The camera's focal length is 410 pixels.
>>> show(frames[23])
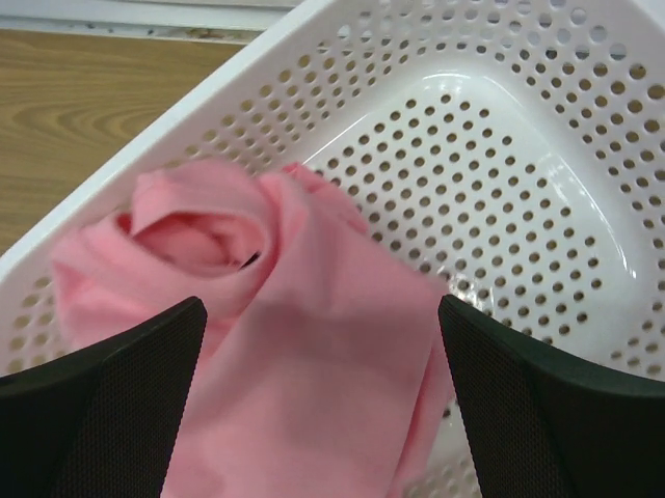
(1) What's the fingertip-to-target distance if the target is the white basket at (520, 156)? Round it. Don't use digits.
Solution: eighteen centimetres
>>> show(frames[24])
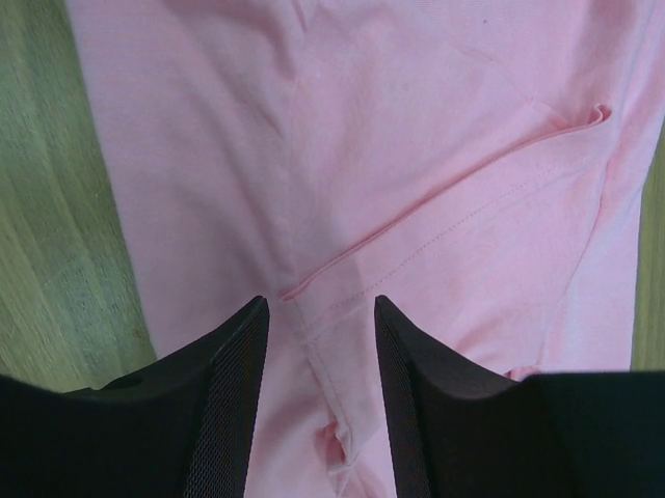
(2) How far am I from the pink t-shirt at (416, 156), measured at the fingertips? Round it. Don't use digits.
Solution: seven centimetres
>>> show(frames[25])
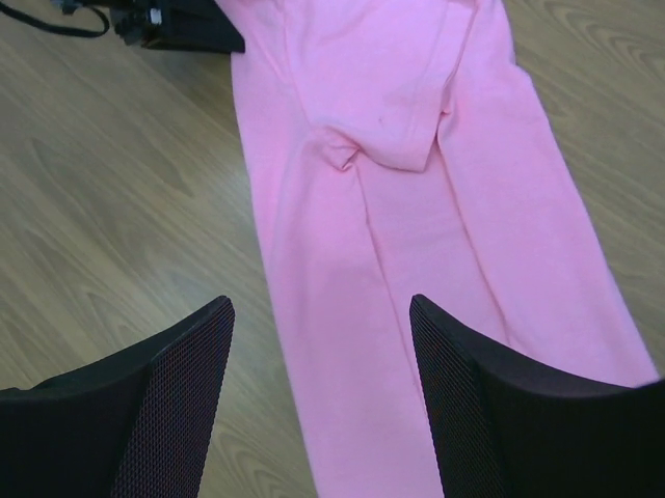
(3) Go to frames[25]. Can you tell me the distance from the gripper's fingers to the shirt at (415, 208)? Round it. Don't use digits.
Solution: twenty centimetres
